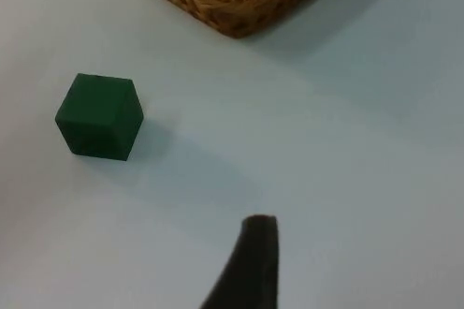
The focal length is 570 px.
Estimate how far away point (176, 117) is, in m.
0.502
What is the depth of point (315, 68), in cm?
53.1
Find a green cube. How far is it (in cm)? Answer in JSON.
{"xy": [99, 117], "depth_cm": 44.7}
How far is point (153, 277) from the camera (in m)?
0.407
